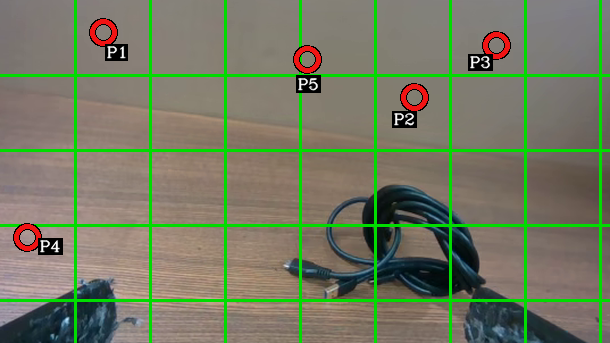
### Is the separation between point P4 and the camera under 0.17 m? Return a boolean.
false

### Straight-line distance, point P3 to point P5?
~0.308 m

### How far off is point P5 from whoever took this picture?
~0.578 m

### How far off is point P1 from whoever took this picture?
~0.525 m

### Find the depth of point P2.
~0.630 m

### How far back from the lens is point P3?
~0.598 m

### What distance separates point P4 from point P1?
~0.341 m

